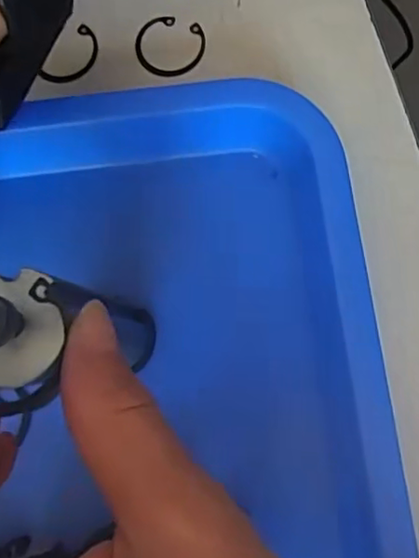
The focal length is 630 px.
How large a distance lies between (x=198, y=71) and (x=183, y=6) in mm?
37

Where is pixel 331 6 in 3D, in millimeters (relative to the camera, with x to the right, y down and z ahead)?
(65, -145, 311)

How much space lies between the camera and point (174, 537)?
0.13 meters

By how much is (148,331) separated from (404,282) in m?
0.12

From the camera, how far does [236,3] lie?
31.2 cm

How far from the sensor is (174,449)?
147mm

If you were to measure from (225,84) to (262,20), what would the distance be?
6.5cm

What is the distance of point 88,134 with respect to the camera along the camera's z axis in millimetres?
285

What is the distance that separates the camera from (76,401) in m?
0.15

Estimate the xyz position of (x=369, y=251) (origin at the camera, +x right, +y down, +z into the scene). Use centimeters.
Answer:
(7.7, -1.4, 30.1)

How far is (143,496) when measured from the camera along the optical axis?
0.460 feet

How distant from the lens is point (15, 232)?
29.7 centimetres

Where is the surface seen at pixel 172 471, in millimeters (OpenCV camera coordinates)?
(-7, 39, 143)

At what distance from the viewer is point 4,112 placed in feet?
0.84

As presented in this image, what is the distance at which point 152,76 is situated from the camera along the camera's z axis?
12.40 inches

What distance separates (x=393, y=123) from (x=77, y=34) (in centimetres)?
17.2

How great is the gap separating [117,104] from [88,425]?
168mm
